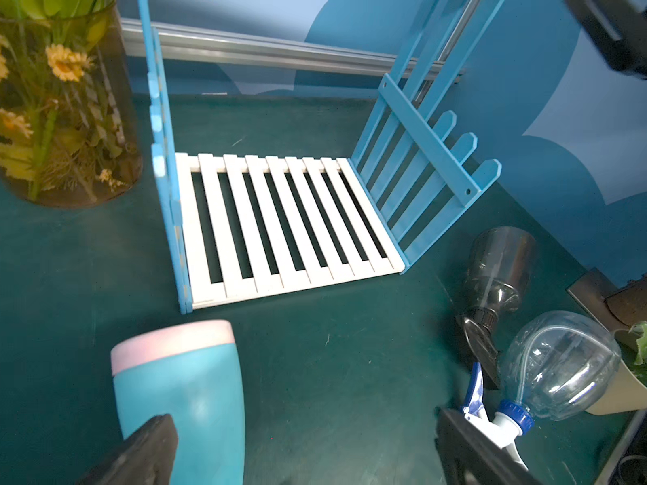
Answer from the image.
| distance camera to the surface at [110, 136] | 25 centimetres |
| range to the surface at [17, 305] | 21 centimetres |
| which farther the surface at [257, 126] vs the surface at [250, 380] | the surface at [257, 126] |
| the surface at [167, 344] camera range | 16 centimetres |
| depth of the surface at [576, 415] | 34 centimetres |
